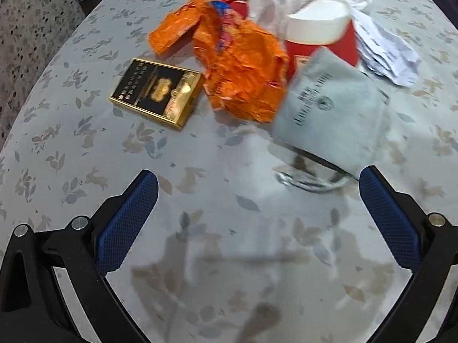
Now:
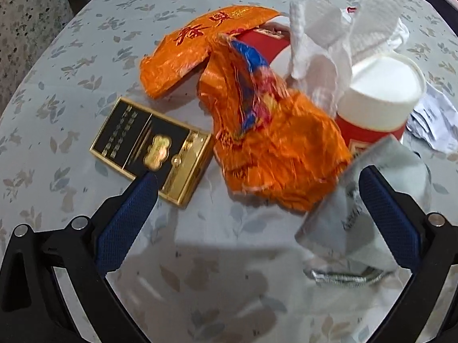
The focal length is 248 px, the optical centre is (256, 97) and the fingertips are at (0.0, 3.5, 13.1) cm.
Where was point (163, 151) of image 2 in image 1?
[165, 88]
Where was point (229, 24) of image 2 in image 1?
out of view
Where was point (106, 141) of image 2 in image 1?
[122, 89]
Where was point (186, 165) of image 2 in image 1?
[182, 96]
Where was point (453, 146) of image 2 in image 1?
[414, 80]
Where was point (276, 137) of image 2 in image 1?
[238, 54]
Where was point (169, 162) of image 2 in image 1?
[169, 94]
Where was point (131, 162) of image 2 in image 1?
[141, 100]
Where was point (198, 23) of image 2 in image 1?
[193, 1]
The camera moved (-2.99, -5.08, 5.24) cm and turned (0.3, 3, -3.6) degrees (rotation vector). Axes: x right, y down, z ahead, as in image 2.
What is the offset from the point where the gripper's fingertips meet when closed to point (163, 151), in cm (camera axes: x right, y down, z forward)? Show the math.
Match in image 1: (165, 88)
Lens distortion: too large to triangulate
Depth by eye ≈ 16.2 cm
Right of the camera ≈ -6.6 cm
Down from the camera ≈ 3.8 cm
Offset = (right, down, depth) - fingertips = (-6.6, 3.8, 16.2) - (0.0, 3.5, 13.1) = (-6.6, 0.3, 3.1) cm
Is that point where the fingertips would close? no
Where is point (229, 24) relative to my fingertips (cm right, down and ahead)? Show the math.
Match in image 1: out of view, so can't triangulate
Depth by eye ≈ 21.2 cm
Right of the camera ≈ -2.4 cm
Down from the camera ≈ -6.5 cm
Offset = (right, down, depth) - fingertips = (-2.4, -6.5, 21.2) - (0.0, 3.5, 13.1) = (-2.4, -10.0, 8.1) cm
Is that point where the fingertips would close? no
